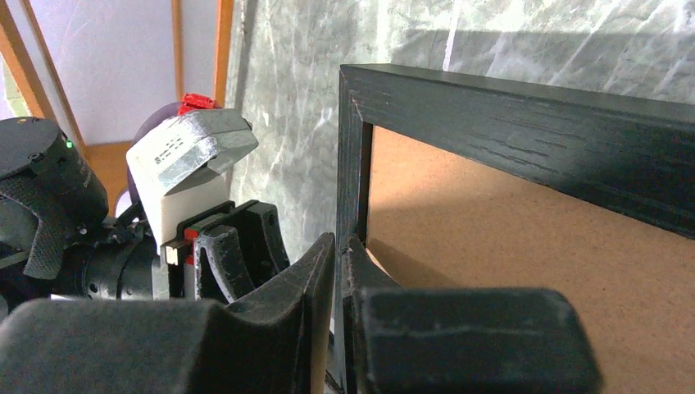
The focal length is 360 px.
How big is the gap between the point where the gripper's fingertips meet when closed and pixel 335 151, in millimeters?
69

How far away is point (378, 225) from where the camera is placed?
14.6 centimetres

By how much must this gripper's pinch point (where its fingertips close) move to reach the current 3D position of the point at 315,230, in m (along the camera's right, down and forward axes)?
(-0.021, 0.006, 0.099)

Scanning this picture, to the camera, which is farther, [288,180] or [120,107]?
[120,107]

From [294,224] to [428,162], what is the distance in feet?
0.605

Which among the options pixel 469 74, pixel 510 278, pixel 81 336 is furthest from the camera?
pixel 469 74

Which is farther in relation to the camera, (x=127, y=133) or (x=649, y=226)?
(x=127, y=133)

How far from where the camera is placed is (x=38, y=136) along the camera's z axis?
17.3cm

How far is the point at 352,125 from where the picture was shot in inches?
5.46

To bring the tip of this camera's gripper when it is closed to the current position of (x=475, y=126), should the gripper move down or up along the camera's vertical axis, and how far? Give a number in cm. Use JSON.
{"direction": "up", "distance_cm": 3.6}

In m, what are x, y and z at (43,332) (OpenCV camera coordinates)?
(-0.028, 0.012, 0.031)

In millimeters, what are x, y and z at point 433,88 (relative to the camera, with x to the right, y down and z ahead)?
(23, -30, 100)

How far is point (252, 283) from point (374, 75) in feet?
0.439

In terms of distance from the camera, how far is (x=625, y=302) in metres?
0.074

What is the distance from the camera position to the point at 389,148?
5.06 inches

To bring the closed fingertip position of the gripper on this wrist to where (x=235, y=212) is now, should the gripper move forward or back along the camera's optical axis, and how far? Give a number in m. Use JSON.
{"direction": "forward", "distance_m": 0.059}

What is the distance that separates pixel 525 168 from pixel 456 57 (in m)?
0.055

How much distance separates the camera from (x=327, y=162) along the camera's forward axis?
0.699 ft

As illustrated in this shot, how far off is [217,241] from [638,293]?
0.163 m

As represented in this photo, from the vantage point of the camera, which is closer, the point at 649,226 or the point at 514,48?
the point at 649,226

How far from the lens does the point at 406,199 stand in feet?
0.415

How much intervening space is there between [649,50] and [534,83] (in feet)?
0.087

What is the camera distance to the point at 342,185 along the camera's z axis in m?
0.157

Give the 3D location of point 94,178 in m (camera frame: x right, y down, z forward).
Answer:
(-0.149, -0.010, 0.202)

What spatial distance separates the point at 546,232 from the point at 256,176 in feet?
0.954

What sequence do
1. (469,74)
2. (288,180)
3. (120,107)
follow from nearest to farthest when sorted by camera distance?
(469,74) < (288,180) < (120,107)

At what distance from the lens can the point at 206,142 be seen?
0.161m
